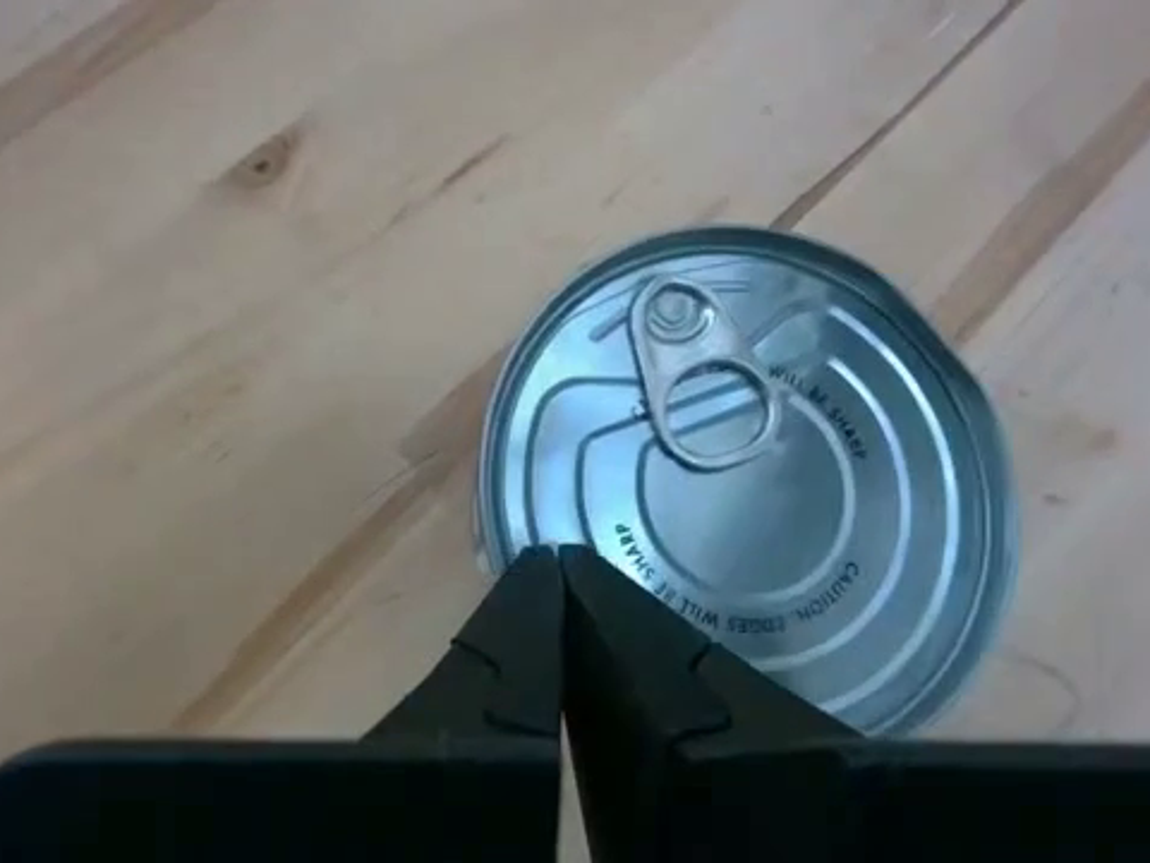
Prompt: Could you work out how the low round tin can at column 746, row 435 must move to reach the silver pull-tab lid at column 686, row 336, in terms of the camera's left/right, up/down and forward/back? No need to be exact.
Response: Left by 11 mm, up by 19 mm, forward by 2 mm.

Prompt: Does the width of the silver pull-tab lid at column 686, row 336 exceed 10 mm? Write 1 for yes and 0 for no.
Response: 1

